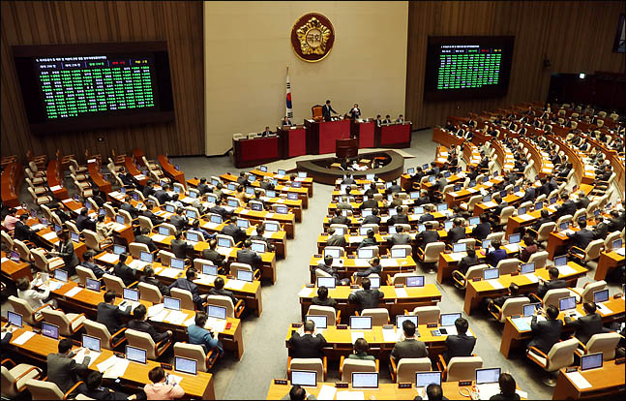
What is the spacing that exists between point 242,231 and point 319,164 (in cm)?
748

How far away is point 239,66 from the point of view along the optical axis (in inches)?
687

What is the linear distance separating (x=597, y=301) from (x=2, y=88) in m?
18.2

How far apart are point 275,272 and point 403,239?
2.76 meters

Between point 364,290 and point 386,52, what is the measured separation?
15.0m

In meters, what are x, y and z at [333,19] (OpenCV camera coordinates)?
(0.85, -7.54, 18.25)

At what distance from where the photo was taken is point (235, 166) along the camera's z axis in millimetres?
16875

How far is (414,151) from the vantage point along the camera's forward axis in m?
18.9

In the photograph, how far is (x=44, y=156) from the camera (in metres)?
15.8

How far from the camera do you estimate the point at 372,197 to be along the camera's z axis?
461 inches

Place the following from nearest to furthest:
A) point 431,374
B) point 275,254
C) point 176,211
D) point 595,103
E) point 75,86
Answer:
1. point 431,374
2. point 275,254
3. point 176,211
4. point 75,86
5. point 595,103

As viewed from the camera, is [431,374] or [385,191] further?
[385,191]

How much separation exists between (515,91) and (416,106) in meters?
6.63

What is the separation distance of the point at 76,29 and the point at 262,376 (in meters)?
14.6

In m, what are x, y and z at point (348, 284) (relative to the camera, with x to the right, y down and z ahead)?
(0.64, 1.49, 7.79)

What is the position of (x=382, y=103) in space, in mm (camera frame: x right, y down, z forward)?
(3232, -4511, 20266)

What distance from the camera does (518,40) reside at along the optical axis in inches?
916

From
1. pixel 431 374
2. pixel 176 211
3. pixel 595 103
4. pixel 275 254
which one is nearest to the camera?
pixel 431 374

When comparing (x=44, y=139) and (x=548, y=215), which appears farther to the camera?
(x=44, y=139)

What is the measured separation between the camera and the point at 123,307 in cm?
684

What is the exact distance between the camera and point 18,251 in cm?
925

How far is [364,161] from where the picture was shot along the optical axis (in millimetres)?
16828

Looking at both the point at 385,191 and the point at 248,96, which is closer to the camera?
the point at 385,191
